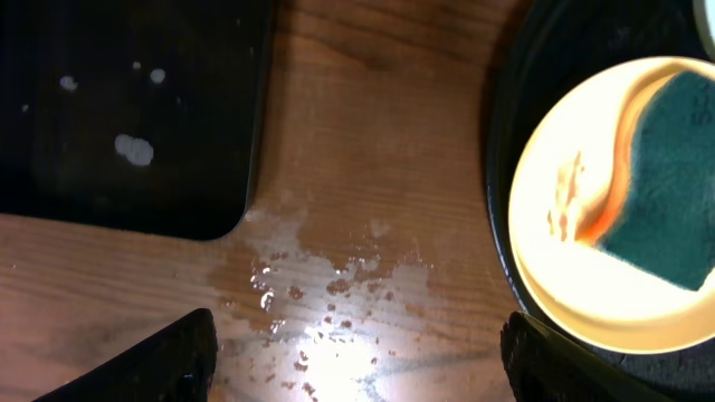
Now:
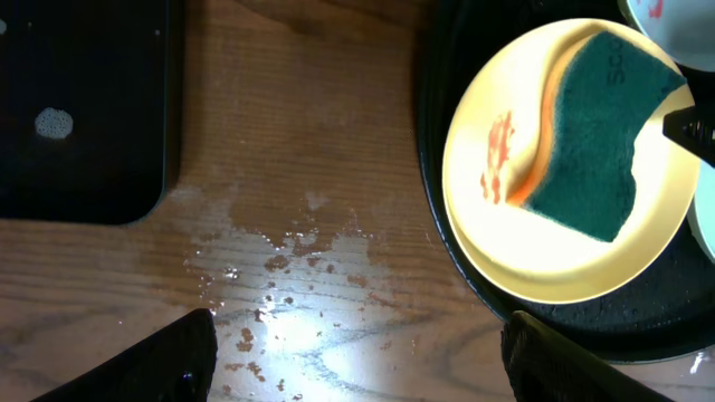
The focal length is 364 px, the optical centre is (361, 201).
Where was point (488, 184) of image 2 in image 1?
[555, 221]
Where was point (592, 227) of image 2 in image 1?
[674, 273]
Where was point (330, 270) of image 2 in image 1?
[388, 298]
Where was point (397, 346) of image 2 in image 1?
[451, 381]
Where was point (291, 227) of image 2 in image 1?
[354, 252]
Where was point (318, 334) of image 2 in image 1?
[373, 361]
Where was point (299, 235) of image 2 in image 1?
[362, 260]
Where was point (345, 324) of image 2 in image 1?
[401, 353]
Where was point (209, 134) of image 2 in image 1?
[284, 160]
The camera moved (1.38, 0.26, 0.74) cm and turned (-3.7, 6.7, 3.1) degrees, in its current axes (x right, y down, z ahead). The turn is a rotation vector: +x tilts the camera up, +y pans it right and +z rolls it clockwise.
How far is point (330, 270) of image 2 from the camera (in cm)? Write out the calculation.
Same point in image 1: (388, 298)
Lens distortion: small
Corrected for the turn = (388, 298) rotated by (3.7, -6.7, -3.1) degrees = (350, 273)
Shift in x = 350 - 330 = 20 px
Pixels from centre = 350 - 361 = -11 px
Depth = (focal length · move right - pixels from centre · move ahead) / shift = (364 · 1.38 - (-11) · 0.74) / 20 = (502.32 - (-8.14)) / 20 = 510.46 / 20 = 25.5 cm
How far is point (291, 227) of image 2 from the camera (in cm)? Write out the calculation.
Same point in image 1: (354, 252)
Lens distortion: small
Corrected for the turn = (354, 252) rotated by (3.7, -6.7, -3.1) degrees = (313, 230)
Shift in x = 313 - 291 = 22 px
Pixels from centre = 313 - 361 = -48 px
Depth = (focal length · move right - pixels from centre · move ahead) / shift = (364 · 1.38 - (-48) · 0.74) / 22 = (502.32 - (-35.52)) / 22 = 537.84 / 22 = 24.4 cm
